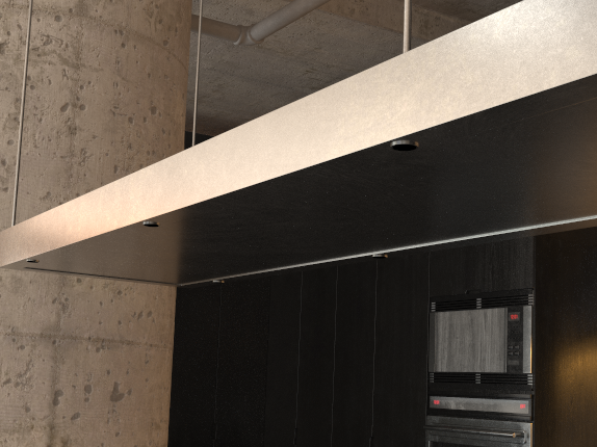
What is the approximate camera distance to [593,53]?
78 centimetres

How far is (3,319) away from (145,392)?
0.51 meters

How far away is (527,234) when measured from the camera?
1.51 metres

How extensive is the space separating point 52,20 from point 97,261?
0.96 metres

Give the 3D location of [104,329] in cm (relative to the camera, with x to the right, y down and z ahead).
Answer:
(-56, 31, 265)

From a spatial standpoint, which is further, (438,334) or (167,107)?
(438,334)

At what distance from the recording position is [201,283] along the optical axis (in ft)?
7.85

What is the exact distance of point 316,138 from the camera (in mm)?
1110

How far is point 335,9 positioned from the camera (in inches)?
170

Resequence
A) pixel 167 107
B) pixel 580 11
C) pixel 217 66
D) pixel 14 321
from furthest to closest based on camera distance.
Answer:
pixel 217 66 → pixel 167 107 → pixel 14 321 → pixel 580 11

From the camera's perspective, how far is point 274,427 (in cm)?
573

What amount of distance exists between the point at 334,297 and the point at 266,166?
422 centimetres

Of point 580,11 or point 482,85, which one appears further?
point 482,85

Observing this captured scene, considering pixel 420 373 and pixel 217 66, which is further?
pixel 217 66

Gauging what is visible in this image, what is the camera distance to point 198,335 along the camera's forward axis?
5.64 m

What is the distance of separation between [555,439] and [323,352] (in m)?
1.63

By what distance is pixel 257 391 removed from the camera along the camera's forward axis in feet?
19.1

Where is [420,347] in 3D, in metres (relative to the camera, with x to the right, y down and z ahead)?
(0.62, 0.63, 4.70)

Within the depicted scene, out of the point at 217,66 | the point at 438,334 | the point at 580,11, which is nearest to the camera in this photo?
the point at 580,11

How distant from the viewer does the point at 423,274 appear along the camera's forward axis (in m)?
4.76

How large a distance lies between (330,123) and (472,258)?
138 inches

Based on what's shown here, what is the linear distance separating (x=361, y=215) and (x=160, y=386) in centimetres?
163

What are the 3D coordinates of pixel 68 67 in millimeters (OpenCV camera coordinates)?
(-674, -458, 2682)
